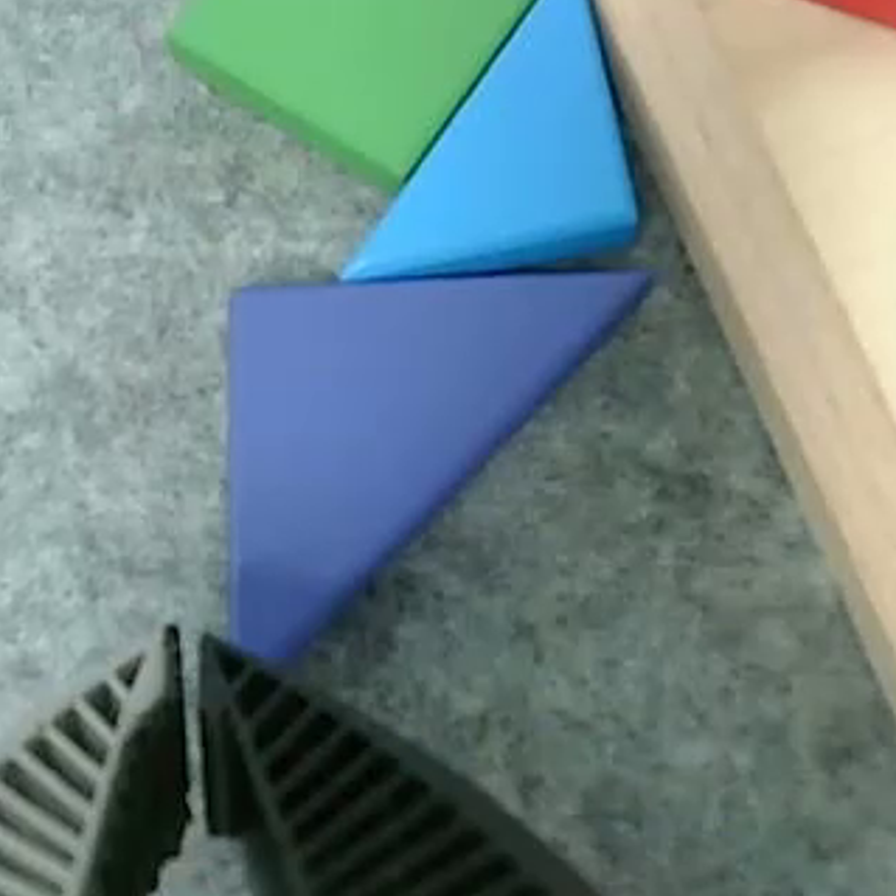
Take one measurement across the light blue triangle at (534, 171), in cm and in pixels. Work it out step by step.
Physical span ≈ 2.4 cm
Edges: (457, 116), (630, 240)
Span in pixels = sqrt((630 - 457)^2 + (240 - 116)^2) = 213 px
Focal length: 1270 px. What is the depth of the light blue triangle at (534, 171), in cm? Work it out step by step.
Depth = focal length * physical span / span in pixels = 1270 * 2.4 / 213 = 14.3 cm
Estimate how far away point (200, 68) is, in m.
0.15
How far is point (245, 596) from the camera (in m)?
0.14
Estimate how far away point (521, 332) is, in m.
0.14
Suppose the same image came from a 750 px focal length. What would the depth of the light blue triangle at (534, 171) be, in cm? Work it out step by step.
Depth = focal length * physical span / span in pixels = 750 * 2.4 / 213 = 8.5 cm
